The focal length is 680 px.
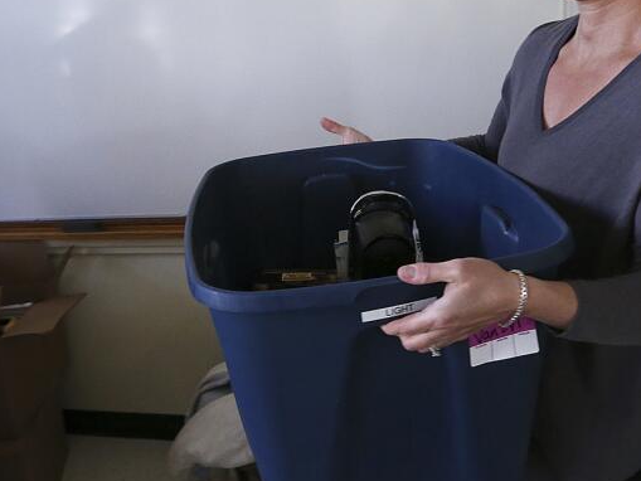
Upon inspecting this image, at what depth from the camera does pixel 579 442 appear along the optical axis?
38.0 inches

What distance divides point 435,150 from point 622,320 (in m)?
0.52

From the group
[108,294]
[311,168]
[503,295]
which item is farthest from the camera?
[108,294]

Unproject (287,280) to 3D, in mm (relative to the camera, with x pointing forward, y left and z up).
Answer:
(1038, 54, -59)

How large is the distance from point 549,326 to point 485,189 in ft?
1.08

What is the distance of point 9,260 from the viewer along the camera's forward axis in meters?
2.12

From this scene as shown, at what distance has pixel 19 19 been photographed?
1993 mm

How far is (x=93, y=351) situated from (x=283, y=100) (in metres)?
1.11

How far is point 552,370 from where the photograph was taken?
94 centimetres

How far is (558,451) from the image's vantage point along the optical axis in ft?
3.19

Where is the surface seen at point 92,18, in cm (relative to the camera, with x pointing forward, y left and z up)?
(196, 68, 66)

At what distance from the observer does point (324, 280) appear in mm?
1036

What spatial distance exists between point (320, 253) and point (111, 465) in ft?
4.84

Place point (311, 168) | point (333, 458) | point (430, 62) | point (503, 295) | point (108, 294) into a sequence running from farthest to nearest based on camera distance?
point (108, 294)
point (430, 62)
point (311, 168)
point (333, 458)
point (503, 295)

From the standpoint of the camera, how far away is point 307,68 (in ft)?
6.35

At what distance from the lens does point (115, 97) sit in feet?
6.66

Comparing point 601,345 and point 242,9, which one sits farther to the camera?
point 242,9

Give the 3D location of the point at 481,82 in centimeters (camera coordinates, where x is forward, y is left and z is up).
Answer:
(190, -43, 43)

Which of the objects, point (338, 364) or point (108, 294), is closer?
point (338, 364)

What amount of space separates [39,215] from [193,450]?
3.09 ft

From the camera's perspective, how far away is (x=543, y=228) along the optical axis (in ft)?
2.84

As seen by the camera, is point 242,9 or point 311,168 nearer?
point 311,168

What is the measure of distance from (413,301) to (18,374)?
1.48 meters
